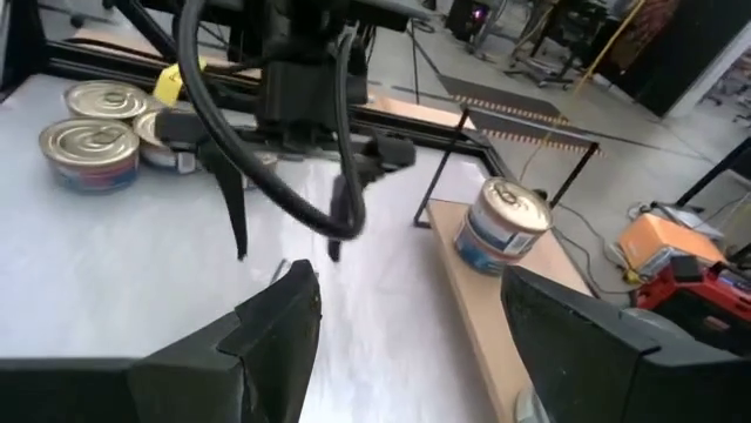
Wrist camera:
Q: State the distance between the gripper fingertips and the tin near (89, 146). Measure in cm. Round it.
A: about 43 cm
